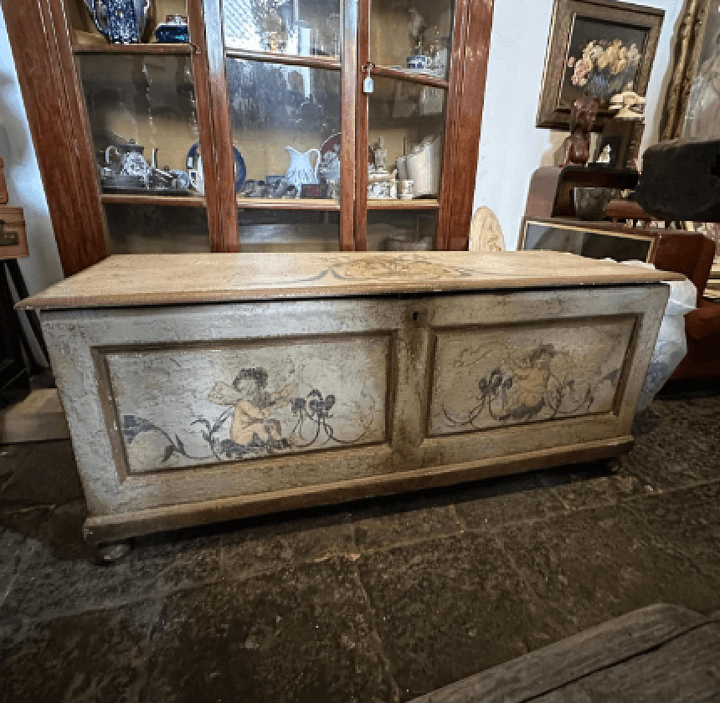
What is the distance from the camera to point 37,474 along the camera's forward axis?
5.09 ft

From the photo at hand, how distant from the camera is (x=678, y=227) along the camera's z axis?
111 inches

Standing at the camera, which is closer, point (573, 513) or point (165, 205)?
point (573, 513)

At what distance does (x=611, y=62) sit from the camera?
2686 millimetres

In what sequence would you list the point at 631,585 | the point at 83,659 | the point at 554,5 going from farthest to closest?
the point at 554,5 → the point at 631,585 → the point at 83,659

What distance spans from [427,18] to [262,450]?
90.6 inches

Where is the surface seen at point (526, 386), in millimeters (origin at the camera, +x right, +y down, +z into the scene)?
(540, 114, 1376)

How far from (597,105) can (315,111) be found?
163 centimetres

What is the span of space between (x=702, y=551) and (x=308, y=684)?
3.93 feet

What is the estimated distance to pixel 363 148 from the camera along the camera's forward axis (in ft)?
6.88

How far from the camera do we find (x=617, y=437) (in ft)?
5.14

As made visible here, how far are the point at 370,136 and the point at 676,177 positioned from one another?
71.4 inches

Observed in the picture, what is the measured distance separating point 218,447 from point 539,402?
1025 millimetres

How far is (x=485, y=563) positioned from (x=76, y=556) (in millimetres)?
1175

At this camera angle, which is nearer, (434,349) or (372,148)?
(434,349)

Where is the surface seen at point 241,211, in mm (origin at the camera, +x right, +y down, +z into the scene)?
(-584, -690, 2090)

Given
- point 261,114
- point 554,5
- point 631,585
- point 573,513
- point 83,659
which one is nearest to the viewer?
point 83,659

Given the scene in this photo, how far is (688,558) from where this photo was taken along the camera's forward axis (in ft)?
4.08

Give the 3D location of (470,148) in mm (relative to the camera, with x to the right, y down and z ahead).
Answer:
(602, -1108, 2307)

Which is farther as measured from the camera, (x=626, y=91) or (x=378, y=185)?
(x=626, y=91)

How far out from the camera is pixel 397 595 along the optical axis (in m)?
1.11

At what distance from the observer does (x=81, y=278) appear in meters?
1.16

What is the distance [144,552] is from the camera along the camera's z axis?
4.04 ft
